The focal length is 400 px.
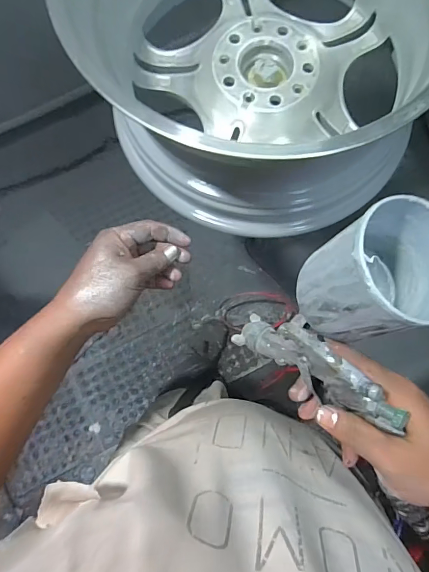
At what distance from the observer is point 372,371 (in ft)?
0.90

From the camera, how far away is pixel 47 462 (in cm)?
147.0

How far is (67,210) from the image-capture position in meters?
1.73

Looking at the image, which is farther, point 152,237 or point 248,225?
point 248,225

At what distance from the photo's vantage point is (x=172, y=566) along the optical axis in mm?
206

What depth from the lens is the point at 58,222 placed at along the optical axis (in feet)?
5.74

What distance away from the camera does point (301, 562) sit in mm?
228

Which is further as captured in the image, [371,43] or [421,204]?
[371,43]

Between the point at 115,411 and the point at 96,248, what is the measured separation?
3.979 feet

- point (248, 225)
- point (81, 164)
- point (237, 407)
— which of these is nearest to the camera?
point (237, 407)

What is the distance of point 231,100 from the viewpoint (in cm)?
56.5

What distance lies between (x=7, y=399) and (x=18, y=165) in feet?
4.62

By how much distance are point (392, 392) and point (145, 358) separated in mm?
1320

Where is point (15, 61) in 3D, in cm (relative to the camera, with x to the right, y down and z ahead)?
(-59.2, -68.0, 131.9)

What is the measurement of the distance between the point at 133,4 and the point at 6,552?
2.055 feet

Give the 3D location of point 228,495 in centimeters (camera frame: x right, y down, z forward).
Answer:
(1.2, 15.6, 28.9)

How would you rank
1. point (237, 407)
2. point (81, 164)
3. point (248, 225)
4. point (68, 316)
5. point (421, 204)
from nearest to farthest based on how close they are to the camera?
point (421, 204), point (68, 316), point (237, 407), point (248, 225), point (81, 164)

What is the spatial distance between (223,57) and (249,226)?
240 millimetres

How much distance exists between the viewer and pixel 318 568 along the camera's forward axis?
0.23 m

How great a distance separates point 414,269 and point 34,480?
1.58 metres

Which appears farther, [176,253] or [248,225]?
[248,225]

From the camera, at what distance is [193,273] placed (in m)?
1.57

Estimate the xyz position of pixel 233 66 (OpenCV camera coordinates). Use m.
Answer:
(0.032, -0.311, 0.577)
